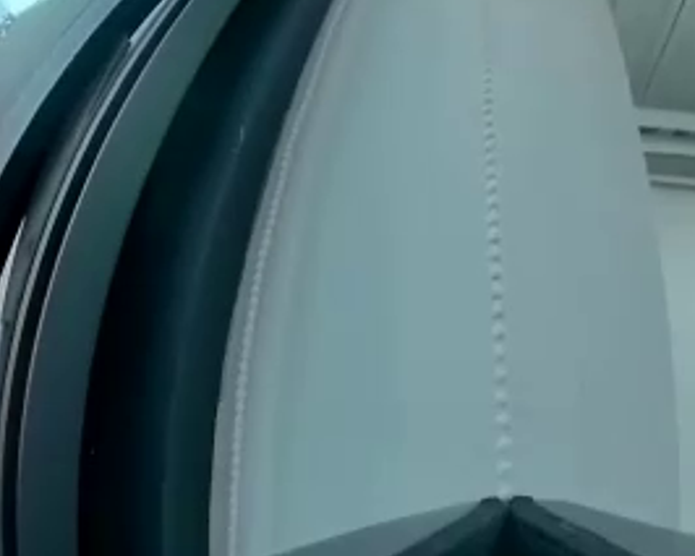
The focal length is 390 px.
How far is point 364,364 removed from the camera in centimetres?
19.2

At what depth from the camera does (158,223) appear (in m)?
0.219

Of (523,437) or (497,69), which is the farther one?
(497,69)

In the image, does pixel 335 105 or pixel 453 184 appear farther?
pixel 335 105

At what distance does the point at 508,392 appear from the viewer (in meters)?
0.162

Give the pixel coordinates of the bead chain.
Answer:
(492, 170)

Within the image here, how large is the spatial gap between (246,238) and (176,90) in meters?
0.094

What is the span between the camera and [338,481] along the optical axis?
0.578 ft

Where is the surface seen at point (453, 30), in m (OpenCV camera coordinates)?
(0.066, -0.187, 0.266)

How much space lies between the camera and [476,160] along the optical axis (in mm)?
213

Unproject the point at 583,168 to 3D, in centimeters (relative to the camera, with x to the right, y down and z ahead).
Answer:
(12.6, -6.5, 18.8)

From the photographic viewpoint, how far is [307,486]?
0.592 feet

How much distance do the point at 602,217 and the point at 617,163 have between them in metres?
0.040

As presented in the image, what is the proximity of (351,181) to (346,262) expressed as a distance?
0.052 meters

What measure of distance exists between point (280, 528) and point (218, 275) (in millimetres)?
130

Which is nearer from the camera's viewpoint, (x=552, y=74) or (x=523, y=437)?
(x=523, y=437)

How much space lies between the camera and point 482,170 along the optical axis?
20.9cm

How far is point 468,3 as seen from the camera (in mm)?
275
